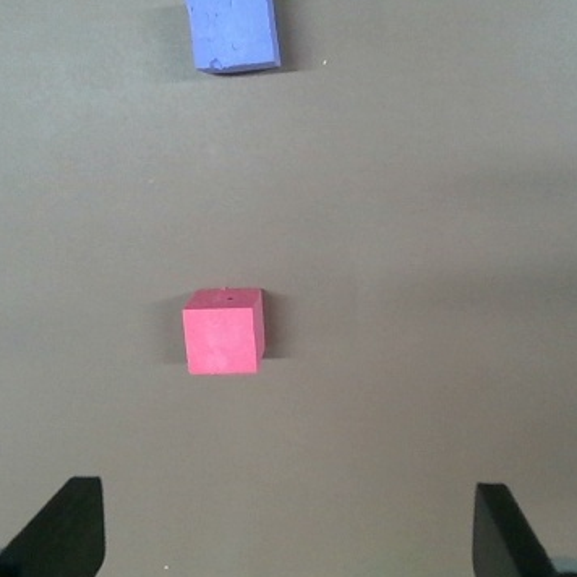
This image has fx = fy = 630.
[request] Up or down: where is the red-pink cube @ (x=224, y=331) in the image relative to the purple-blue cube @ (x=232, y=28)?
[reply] Down
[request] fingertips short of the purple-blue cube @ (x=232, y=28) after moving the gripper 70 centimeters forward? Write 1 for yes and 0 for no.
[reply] 0
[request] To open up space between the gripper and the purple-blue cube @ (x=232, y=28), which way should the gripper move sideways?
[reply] Right
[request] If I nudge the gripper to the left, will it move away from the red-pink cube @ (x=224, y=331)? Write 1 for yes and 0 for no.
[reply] 0
